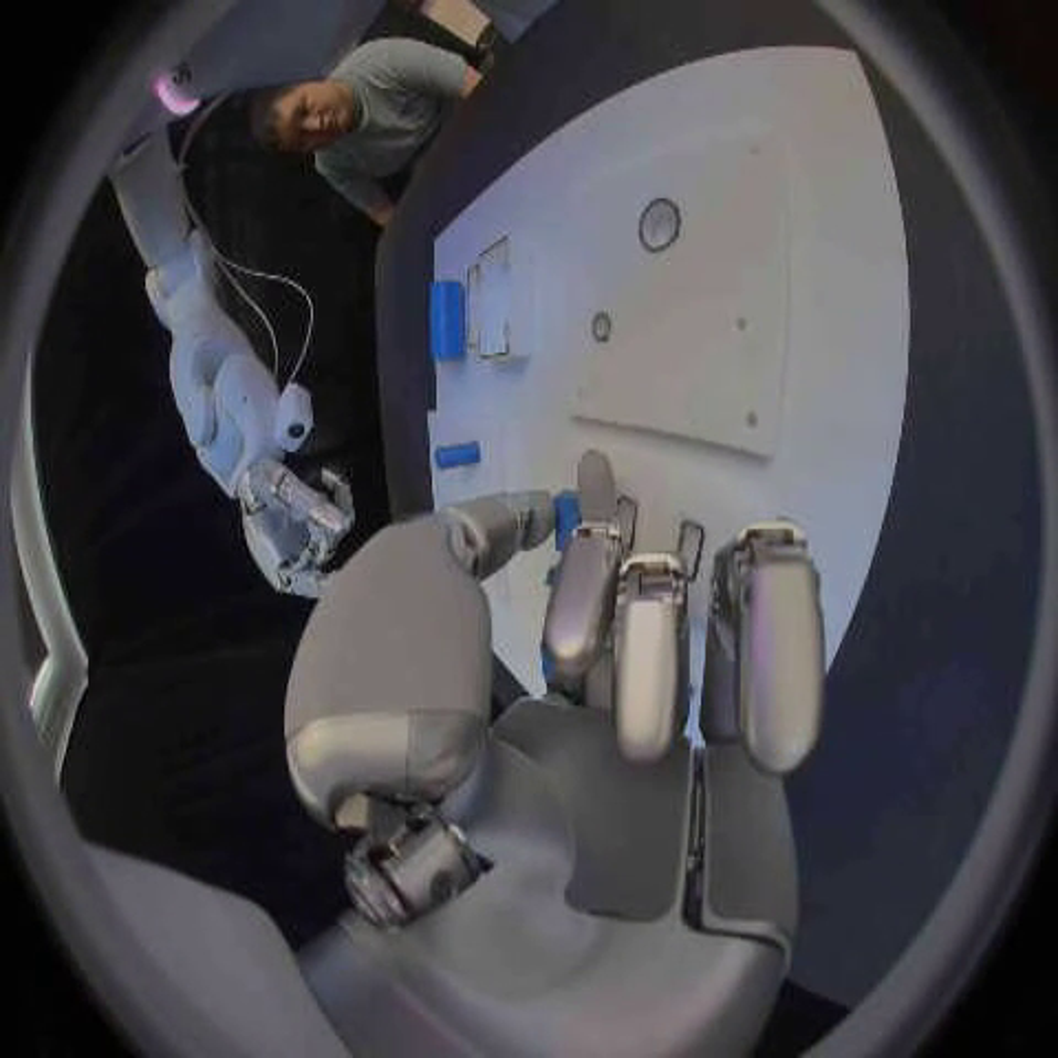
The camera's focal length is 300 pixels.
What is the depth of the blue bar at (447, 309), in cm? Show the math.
True size ≈ 6.0 cm
Endpoints: (447, 281), (447, 360)
Apparent size = 360 - 281 = 79 px
Distance = focal length · true size / apparent size = 300 · 6.0 / 79 = 22.8 cm
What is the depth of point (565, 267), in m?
0.160
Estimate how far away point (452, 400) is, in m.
0.307
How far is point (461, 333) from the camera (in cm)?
25.6
